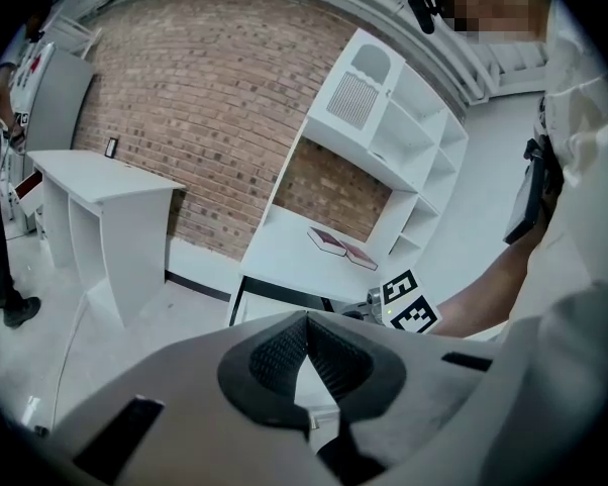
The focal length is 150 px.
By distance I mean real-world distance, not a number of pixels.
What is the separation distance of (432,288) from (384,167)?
1051mm

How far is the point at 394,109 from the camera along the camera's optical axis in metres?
0.581

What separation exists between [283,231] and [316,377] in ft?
1.963

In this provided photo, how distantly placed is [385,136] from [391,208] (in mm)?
485

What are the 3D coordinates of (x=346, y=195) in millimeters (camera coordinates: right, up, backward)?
(293, 324, -994)

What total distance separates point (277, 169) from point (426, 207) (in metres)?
1.008

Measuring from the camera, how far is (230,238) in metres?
0.983

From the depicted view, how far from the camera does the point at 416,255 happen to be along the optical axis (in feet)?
3.009

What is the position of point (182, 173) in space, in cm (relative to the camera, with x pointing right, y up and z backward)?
(-77.6, 43.5, -77.4)

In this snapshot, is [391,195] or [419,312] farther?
[391,195]

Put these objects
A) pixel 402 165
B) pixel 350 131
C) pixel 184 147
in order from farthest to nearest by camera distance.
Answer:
pixel 402 165, pixel 184 147, pixel 350 131

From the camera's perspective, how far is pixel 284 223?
88.6cm

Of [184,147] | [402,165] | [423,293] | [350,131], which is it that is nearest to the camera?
[423,293]

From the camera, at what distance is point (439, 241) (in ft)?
3.511

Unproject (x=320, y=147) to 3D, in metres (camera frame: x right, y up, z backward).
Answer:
(0.102, 0.597, -0.850)

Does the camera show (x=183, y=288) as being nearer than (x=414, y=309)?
No

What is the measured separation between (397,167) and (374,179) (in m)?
0.185

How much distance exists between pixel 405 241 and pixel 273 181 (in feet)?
3.424

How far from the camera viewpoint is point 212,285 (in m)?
1.084

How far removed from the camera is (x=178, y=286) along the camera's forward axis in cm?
100.4

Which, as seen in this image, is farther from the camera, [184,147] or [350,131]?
[184,147]

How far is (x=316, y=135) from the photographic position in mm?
694

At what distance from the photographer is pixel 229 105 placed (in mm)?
676
